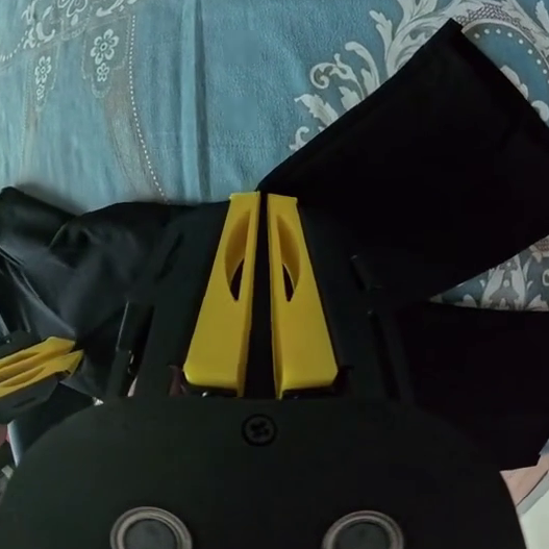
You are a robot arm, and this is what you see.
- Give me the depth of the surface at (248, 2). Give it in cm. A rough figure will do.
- 15 centimetres or so.
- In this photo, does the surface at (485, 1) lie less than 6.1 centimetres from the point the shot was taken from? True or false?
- false
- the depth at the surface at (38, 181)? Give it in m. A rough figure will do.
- Around 0.26 metres.
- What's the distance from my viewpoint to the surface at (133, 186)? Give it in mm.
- 222 millimetres, roughly.
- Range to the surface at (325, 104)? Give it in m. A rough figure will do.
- Maybe 0.17 metres.
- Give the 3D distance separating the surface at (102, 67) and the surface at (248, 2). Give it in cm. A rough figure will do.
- That's roughly 15 centimetres.
